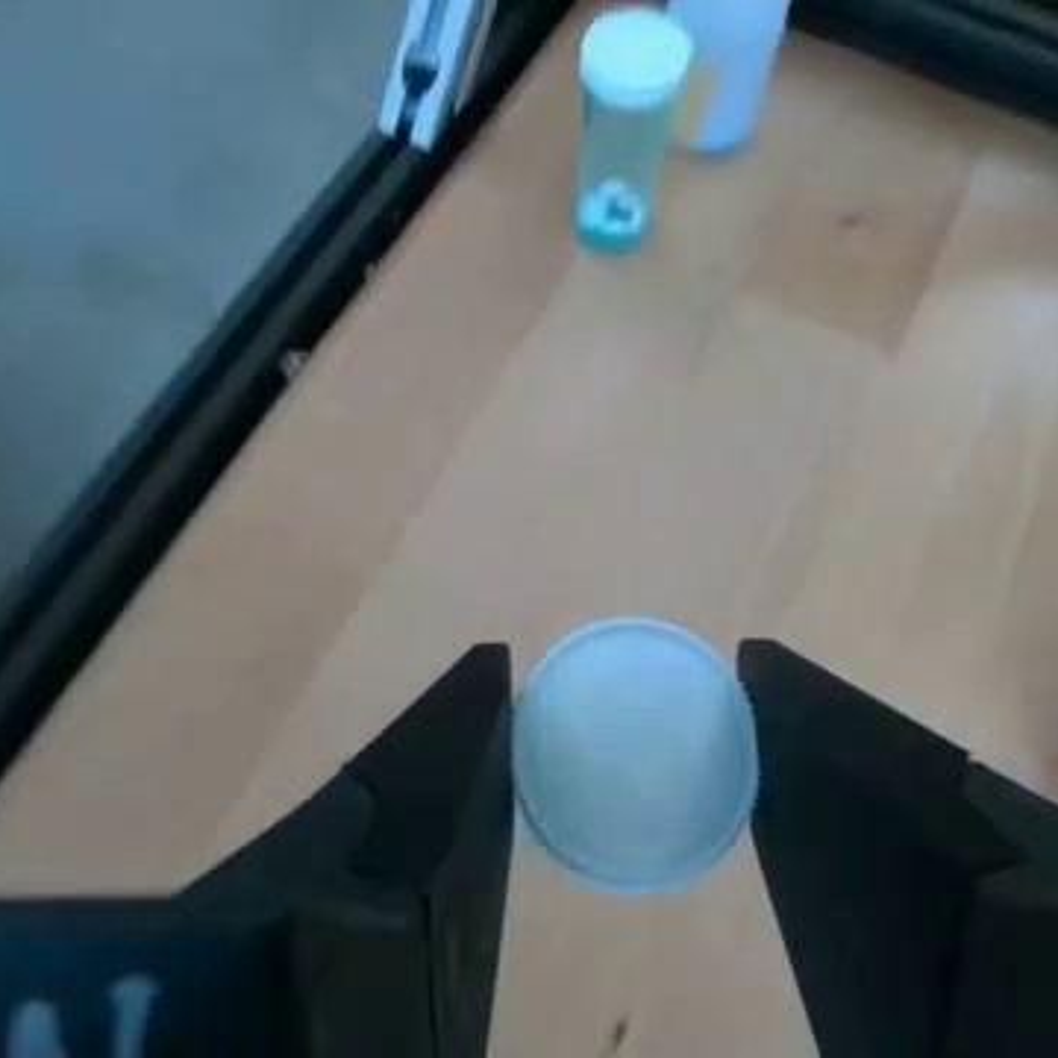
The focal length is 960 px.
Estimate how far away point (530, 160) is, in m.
0.30
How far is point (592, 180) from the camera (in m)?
0.26
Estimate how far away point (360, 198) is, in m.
0.29
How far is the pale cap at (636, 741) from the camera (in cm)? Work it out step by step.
Physical span ≈ 2.7 cm
Edges: (636, 618), (636, 891)
Span in the image = 891 - 618 = 273 px
Distance from the camera = focal length · physical span / span in the image = 960 · 2.7 / 273 = 9.5 cm
